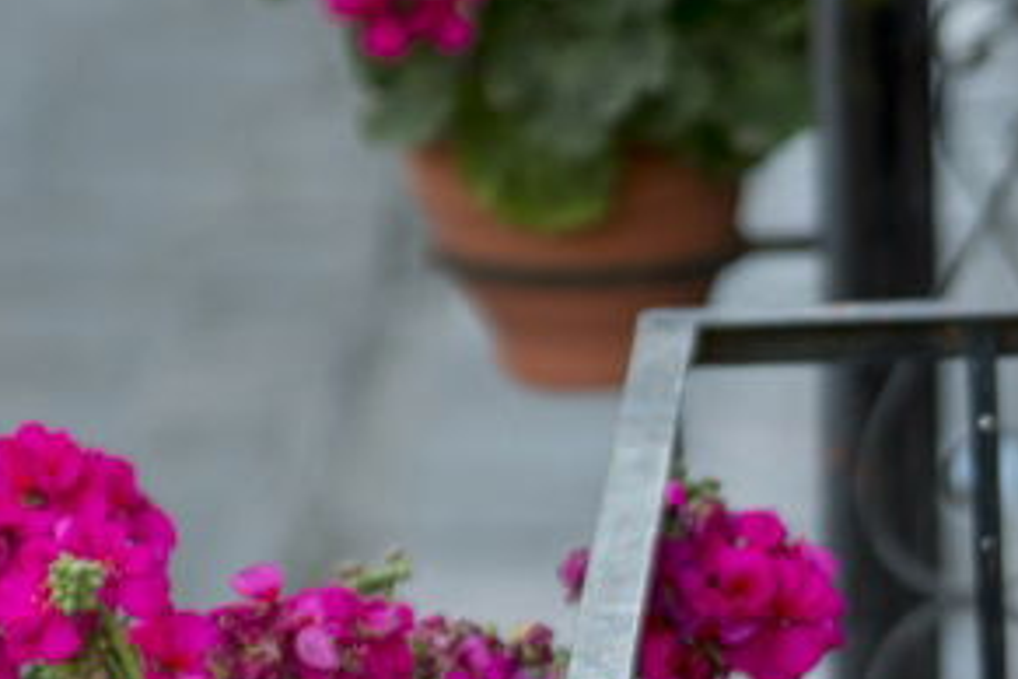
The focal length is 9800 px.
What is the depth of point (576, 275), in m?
8.250
